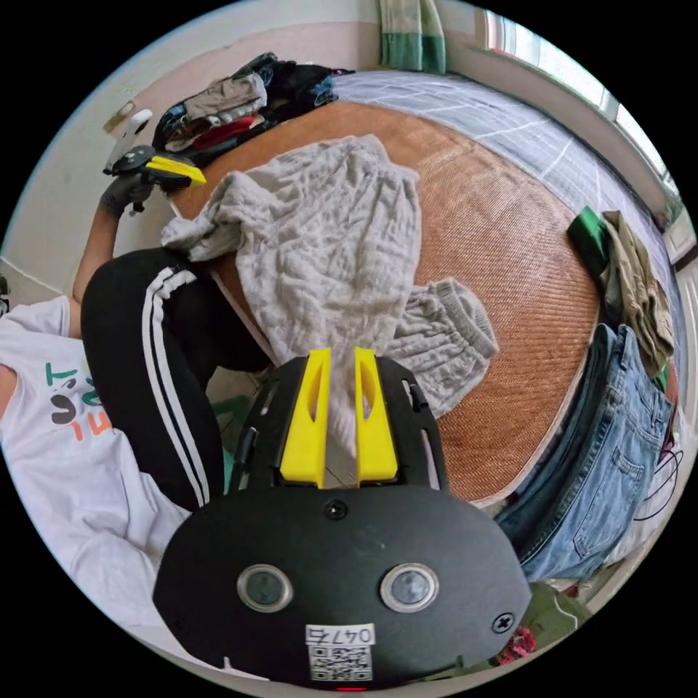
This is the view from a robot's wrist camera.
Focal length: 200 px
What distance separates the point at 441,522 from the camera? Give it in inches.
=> 1.6
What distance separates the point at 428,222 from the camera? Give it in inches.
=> 9.9
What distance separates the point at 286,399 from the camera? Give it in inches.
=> 3.3
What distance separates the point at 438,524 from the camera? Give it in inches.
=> 1.6
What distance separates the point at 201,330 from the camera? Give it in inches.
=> 12.1
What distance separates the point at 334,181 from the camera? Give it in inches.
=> 10.2
